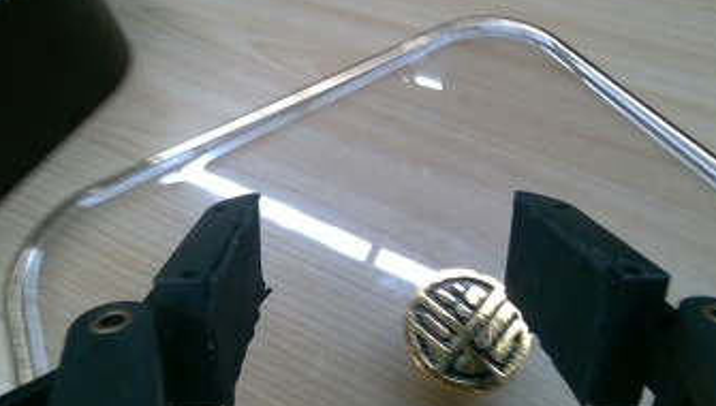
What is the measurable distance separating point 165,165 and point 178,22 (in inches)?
3.88

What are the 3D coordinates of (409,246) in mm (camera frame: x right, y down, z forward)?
(19, 16, 173)

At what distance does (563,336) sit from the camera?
0.272ft

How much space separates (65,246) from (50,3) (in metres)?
0.097

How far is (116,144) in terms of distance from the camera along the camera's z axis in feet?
0.673

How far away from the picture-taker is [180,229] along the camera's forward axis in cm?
18.1

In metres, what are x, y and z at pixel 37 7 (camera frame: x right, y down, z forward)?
(-0.125, -0.076, 0.174)

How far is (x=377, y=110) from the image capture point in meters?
0.208

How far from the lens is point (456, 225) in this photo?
177mm

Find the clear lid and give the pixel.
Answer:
(343, 225)

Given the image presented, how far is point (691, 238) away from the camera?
0.170 m

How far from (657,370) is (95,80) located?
23.2 centimetres

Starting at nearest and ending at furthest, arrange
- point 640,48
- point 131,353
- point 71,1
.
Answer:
point 131,353 → point 71,1 → point 640,48

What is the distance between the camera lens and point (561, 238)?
83 millimetres

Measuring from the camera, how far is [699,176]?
18.3cm

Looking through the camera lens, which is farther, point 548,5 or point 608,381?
point 548,5

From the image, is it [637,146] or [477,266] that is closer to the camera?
[477,266]

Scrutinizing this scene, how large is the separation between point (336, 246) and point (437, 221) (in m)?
0.039
